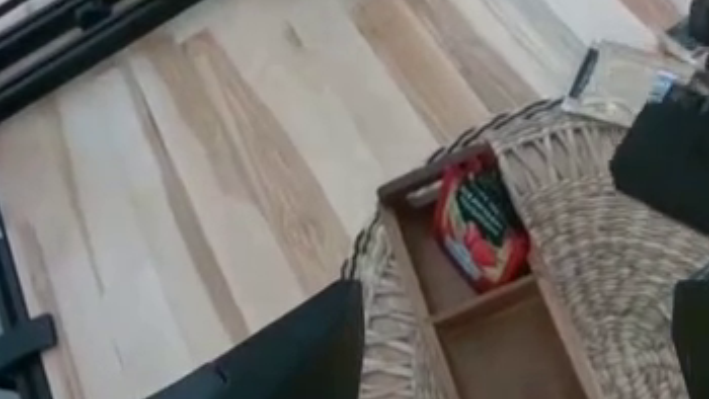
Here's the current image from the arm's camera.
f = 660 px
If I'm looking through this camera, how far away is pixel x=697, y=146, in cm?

24.9

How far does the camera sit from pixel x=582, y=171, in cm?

42.2

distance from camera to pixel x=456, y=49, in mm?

495

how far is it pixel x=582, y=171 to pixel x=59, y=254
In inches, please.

15.6

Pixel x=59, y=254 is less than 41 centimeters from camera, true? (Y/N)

N

